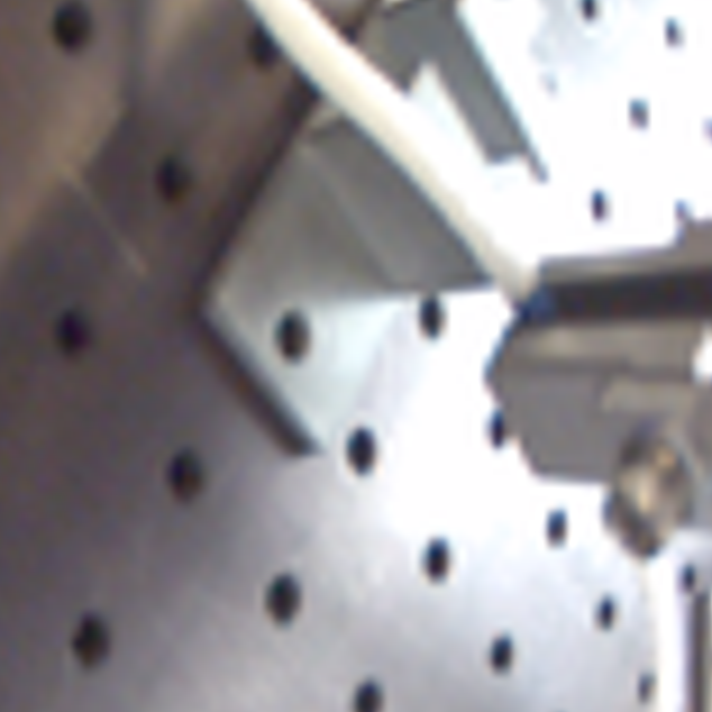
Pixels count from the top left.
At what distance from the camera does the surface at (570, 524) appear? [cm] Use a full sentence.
The z-distance from the camera to the surface at (570, 524) is 20.0 cm.
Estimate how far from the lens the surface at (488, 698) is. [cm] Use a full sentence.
Seen from the camera, the surface at (488, 698) lies at a depth of 18.5 cm.
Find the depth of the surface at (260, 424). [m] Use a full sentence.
In camera coordinates, the surface at (260, 424) has a depth of 0.153 m.
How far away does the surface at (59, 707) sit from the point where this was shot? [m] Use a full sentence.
From the lens, the surface at (59, 707) is about 0.132 m away.
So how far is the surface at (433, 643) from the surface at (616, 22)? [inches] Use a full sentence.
The vector from the surface at (433, 643) to the surface at (616, 22) has a length of 4.5 in.
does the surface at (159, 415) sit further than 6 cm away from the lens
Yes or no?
yes
